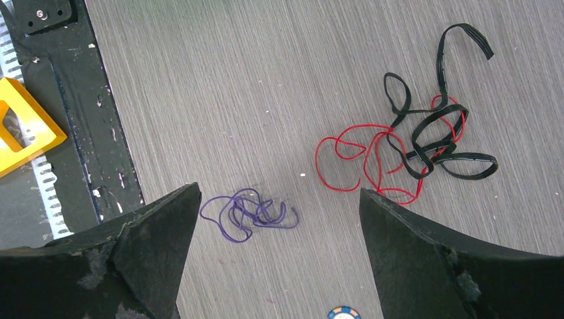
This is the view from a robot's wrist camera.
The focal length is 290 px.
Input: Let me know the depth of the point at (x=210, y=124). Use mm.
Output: 330 millimeters.
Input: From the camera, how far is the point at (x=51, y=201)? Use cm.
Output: 35 centimeters.
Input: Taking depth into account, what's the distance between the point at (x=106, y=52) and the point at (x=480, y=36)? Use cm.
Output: 42 centimeters.
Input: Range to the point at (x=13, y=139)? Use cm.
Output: 35 centimeters.
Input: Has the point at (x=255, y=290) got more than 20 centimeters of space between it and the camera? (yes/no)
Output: Yes.
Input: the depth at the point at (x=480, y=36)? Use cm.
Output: 29 centimeters.
